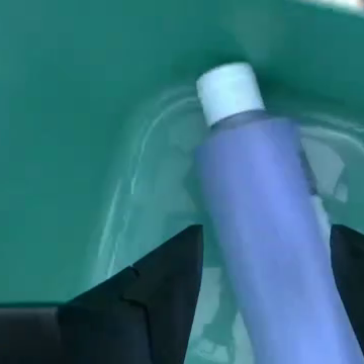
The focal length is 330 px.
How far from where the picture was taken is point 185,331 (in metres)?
0.086

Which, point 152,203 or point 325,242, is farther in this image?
point 152,203

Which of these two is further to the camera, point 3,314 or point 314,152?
point 314,152

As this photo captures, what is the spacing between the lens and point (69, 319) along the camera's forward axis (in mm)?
41

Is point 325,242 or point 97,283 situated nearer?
point 325,242

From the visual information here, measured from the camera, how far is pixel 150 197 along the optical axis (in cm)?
18.2

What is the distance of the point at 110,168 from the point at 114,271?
2.19 inches

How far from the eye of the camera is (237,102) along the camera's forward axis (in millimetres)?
141

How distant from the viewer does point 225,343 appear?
0.562 feet

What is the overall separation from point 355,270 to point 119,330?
0.061 m

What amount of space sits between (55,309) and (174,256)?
0.046m

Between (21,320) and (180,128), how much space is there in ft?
0.486

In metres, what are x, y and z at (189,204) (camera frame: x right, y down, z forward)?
(0.005, 0.012, 0.177)

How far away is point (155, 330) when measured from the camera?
0.215 feet

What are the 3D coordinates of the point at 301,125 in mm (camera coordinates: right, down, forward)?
(62, -30, 163)

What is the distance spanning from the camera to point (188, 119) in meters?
0.177

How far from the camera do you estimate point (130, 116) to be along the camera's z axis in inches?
6.91

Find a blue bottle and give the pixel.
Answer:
(261, 222)
